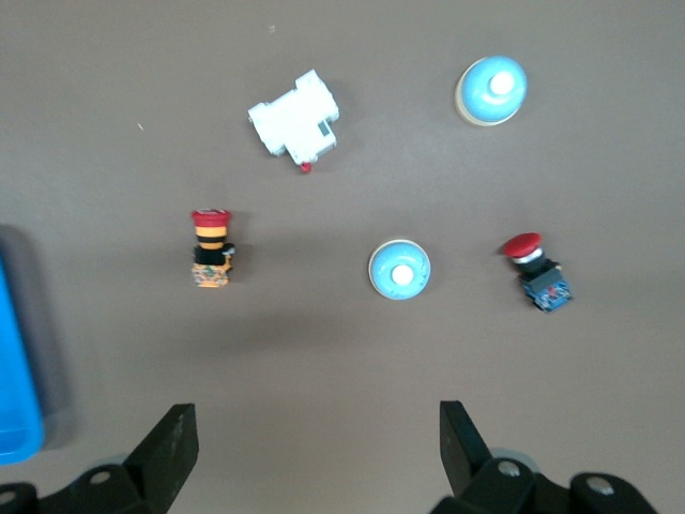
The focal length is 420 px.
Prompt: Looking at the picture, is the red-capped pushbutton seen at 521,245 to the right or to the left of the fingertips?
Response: Right

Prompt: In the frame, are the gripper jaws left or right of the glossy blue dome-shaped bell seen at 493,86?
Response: Left

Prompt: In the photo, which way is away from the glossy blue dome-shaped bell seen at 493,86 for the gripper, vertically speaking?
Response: Down

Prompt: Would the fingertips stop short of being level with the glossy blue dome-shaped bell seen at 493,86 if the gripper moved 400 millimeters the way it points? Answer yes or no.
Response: No

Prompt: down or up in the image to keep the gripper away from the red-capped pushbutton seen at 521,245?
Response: Down

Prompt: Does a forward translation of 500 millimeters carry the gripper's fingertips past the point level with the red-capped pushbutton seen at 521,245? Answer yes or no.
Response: Yes

